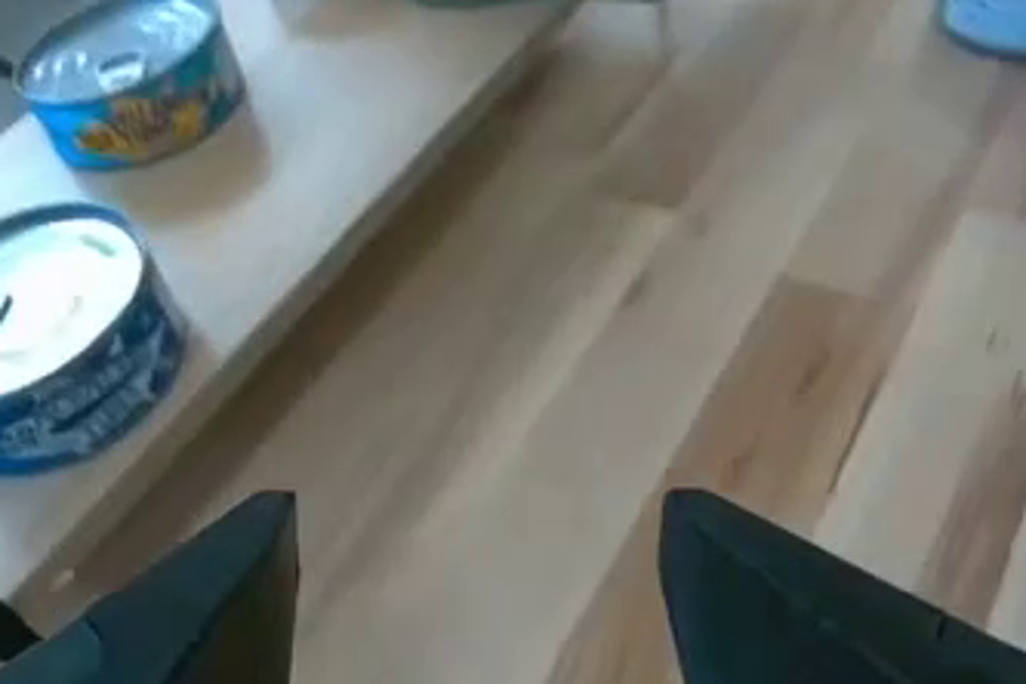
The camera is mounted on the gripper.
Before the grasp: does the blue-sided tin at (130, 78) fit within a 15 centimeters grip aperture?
Yes

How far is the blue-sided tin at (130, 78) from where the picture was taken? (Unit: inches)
~14.6 inches

